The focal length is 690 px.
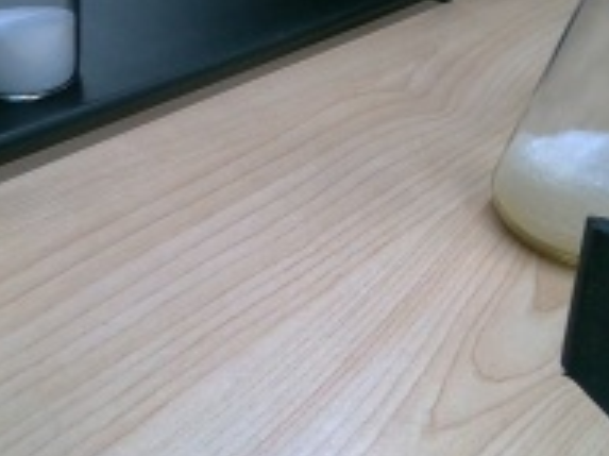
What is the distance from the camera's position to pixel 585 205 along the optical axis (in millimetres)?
267

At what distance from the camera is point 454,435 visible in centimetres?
22.0

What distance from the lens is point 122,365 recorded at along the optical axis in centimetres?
21.6

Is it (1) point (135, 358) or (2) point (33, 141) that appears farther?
(2) point (33, 141)

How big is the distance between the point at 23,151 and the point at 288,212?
0.118 metres

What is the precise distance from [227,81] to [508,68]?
17.1 centimetres

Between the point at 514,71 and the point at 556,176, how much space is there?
0.180 metres

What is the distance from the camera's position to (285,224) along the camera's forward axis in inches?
11.20

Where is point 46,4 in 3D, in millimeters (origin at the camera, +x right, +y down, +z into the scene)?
(-114, -99, 291)

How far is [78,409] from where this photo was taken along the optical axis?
0.200m

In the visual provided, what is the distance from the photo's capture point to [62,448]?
0.622 ft

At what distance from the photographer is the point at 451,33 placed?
46.4 cm

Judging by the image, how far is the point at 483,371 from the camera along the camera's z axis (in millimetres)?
242

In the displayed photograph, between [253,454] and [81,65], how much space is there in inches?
8.88

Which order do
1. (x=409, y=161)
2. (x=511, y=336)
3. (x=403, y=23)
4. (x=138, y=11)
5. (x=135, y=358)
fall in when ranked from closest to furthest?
(x=135, y=358) → (x=511, y=336) → (x=409, y=161) → (x=138, y=11) → (x=403, y=23)

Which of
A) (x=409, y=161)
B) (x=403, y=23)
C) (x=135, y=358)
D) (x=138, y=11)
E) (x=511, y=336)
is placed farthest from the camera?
(x=403, y=23)

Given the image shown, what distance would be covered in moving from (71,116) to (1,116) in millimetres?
32

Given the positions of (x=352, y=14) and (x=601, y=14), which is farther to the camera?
(x=352, y=14)

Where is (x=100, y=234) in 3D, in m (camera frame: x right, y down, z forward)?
(-0.079, 0.002, 0.261)

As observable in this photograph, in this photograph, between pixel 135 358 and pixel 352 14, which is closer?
pixel 135 358

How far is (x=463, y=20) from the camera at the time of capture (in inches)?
19.08

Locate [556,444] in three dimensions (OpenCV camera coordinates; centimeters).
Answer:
(7.4, 6.5, 22.4)

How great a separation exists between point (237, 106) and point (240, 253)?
0.365 feet
